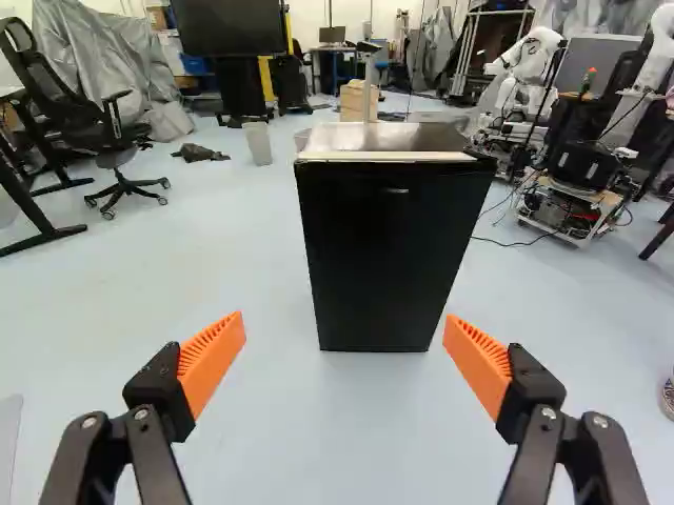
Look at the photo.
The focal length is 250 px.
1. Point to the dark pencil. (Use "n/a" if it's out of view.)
n/a
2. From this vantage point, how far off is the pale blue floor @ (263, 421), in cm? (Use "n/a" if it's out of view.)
85 cm
